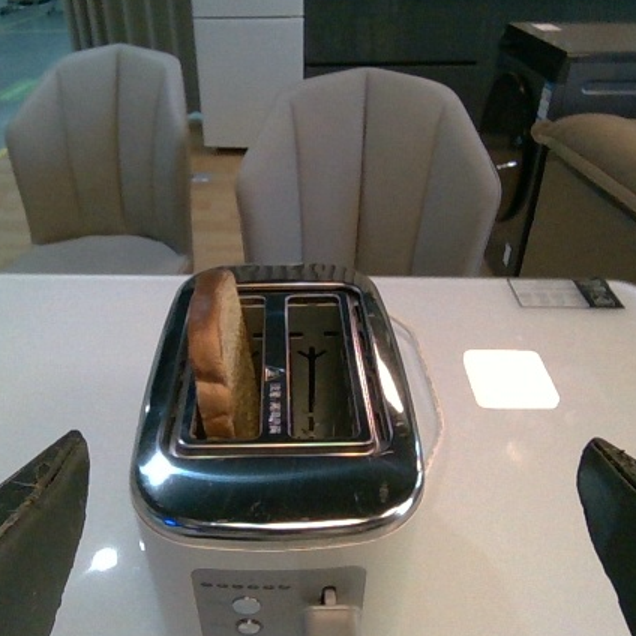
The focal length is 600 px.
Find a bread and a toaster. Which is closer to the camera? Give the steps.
Bread: pixel (218, 342), depth ≈ 33.5 cm
Toaster: pixel (275, 533), depth ≈ 27.1 cm
Compare the depths: 27.1 < 33.5
Closer to the camera: toaster
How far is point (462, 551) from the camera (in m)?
0.472
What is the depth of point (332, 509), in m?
0.277
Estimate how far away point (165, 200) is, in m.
1.480
